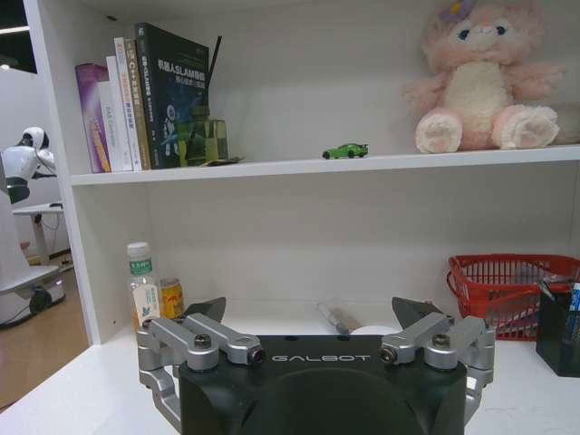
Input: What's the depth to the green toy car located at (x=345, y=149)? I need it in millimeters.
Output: 602 millimeters
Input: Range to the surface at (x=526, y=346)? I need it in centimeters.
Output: 62.3 centimeters
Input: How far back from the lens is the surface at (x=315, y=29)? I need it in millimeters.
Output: 744 millimeters
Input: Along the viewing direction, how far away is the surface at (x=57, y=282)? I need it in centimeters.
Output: 284.7 centimeters
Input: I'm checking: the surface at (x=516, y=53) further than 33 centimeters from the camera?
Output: yes
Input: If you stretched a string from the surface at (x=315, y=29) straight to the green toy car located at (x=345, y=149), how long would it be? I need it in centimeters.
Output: 31.9 centimeters
